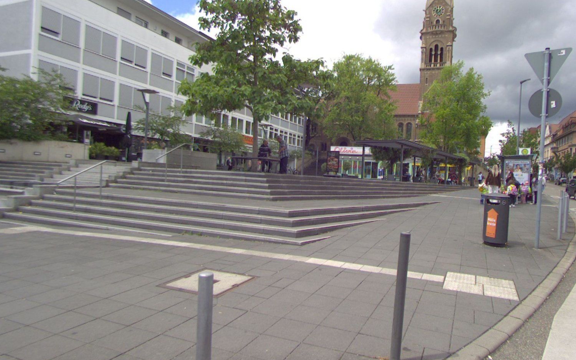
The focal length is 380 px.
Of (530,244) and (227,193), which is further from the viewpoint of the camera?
(227,193)

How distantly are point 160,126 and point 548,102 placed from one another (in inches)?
1110

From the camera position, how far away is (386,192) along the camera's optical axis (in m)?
17.3

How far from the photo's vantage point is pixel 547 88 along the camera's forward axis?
732 centimetres

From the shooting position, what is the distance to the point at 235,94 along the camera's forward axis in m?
11.8

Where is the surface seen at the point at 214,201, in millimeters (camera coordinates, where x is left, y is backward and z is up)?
(1813, -9594, -515)

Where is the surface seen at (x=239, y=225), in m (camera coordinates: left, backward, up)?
(1.04, -8.30, -0.94)

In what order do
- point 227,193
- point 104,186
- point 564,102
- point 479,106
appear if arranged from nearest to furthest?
point 564,102 < point 227,193 < point 104,186 < point 479,106

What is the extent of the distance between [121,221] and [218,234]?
2.84 meters

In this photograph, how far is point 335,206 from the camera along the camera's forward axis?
9.97 m

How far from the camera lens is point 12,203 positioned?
440 inches

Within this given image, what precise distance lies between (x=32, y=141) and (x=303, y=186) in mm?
15468

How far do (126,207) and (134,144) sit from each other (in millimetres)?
23973

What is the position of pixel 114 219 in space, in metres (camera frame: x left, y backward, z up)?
(4.14, -9.48, -0.91)

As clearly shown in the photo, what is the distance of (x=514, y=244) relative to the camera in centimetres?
756

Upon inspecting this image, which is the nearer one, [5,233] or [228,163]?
[5,233]

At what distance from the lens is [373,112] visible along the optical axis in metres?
61.2

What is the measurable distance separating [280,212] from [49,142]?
17741 mm

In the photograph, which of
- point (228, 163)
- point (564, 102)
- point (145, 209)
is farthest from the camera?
point (228, 163)

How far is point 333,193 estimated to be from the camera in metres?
13.8

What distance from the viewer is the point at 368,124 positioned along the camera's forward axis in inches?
2363

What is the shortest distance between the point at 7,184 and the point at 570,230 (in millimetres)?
17592

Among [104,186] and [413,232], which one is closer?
[413,232]
